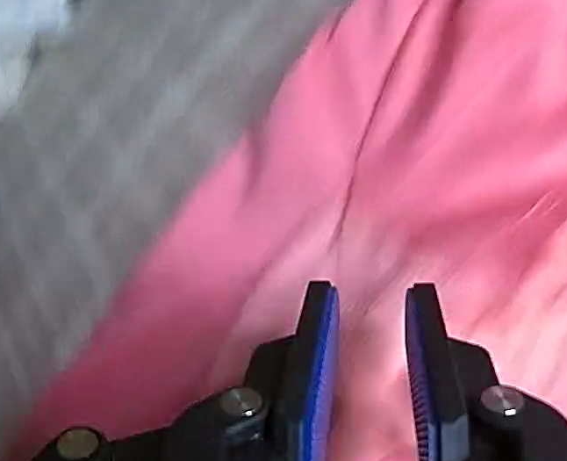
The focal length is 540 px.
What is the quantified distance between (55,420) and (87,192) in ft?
0.321

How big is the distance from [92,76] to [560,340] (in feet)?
0.777

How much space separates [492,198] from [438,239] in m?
0.022

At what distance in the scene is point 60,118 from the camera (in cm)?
25.2

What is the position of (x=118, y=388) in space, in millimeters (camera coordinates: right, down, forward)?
(-63, 60, 192)

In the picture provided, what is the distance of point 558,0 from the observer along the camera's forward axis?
6.87 inches

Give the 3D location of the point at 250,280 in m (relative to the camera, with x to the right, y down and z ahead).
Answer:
(-0.012, 0.017, 0.187)

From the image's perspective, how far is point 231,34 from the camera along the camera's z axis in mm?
227

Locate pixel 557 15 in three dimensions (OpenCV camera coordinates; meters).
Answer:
(0.103, -0.080, 0.173)

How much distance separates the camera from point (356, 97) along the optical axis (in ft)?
0.625

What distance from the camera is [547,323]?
0.144 meters

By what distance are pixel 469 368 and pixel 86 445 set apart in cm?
6.3

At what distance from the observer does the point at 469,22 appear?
0.184 metres

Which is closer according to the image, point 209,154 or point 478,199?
point 478,199

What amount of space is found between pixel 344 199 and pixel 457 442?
0.386ft

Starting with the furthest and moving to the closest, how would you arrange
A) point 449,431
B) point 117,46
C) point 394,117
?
point 117,46
point 394,117
point 449,431

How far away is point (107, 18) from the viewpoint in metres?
0.268

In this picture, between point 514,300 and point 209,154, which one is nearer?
point 514,300

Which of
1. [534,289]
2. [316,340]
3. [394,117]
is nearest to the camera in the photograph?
[316,340]

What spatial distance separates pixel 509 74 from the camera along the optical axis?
17.2 cm

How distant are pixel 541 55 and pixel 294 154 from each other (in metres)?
0.097

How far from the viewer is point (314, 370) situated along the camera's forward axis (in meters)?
0.089
